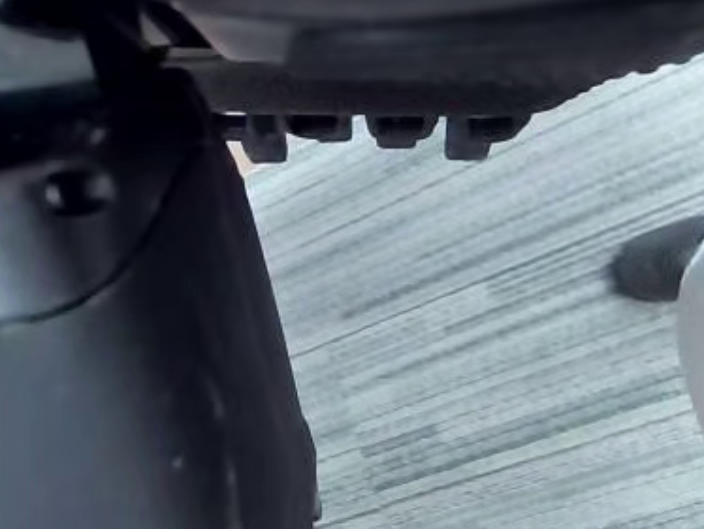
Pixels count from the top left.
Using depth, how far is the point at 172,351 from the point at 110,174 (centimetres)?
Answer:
From the point at 172,351 to the point at 110,174 it is 1.9 centimetres.
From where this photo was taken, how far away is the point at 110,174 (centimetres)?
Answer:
The distance from the camera to the point at 110,174 comes out to 4.8 centimetres.
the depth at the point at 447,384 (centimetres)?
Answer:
The point at 447,384 lies at roughly 61.1 centimetres from the camera.
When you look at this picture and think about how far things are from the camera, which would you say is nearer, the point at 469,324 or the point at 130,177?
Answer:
From the camera's viewpoint, the closer of the point at 469,324 and the point at 130,177 is the point at 130,177.
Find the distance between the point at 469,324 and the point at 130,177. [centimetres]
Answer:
distance from the point at 469,324 to the point at 130,177 is roughly 58.4 centimetres
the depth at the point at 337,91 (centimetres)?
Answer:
The distance between the lens and the point at 337,91 is 7.3 centimetres.
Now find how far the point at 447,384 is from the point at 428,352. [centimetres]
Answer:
The actual distance between the point at 428,352 and the point at 447,384 is close to 3.8 centimetres.
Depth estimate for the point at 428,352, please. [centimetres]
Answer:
The point at 428,352 lies at roughly 62.2 centimetres from the camera.
